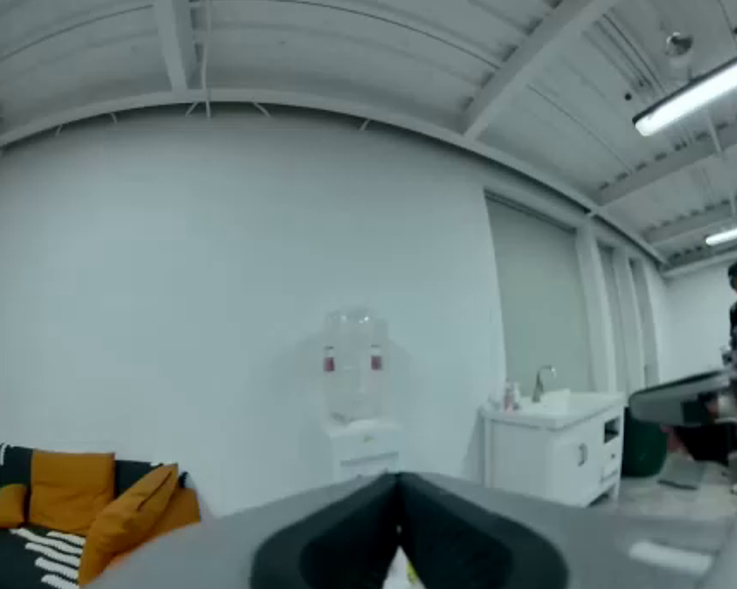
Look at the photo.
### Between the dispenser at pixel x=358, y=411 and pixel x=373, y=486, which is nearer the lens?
pixel x=373, y=486

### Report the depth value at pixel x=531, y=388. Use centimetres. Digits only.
185.2

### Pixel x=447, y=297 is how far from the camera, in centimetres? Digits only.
168.9

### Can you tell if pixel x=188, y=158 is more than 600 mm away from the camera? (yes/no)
yes

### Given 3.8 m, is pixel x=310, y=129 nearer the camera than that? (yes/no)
yes

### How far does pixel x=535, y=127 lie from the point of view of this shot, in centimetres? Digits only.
195.2

